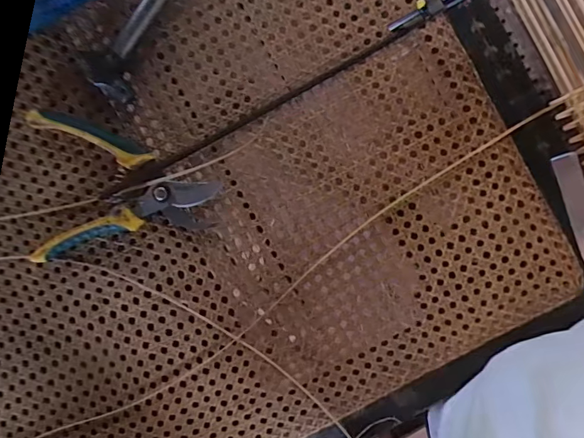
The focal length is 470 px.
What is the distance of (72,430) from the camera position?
45.9 cm

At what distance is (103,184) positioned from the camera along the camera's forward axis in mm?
443

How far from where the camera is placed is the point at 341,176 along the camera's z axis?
44.0cm

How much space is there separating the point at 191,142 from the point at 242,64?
8.7cm

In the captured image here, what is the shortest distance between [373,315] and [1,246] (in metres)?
0.365

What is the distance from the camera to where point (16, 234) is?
455 mm

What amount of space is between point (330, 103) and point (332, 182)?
75 mm

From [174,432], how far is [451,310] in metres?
0.293

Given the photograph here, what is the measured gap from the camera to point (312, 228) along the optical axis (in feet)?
1.447

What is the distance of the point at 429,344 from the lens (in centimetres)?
44.4

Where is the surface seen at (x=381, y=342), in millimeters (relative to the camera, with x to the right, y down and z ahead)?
(86, 119, 447)

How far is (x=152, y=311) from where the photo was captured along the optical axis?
1.473ft

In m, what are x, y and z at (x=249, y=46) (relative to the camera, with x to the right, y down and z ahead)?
(-0.040, -0.162, 0.437)

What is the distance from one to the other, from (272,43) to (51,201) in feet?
0.854

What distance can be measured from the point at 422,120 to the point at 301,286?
0.194 meters

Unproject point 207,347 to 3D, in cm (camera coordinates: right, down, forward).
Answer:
(-8.1, 12.4, 45.0)

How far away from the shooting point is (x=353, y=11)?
1.420ft

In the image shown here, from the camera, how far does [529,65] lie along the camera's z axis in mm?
429
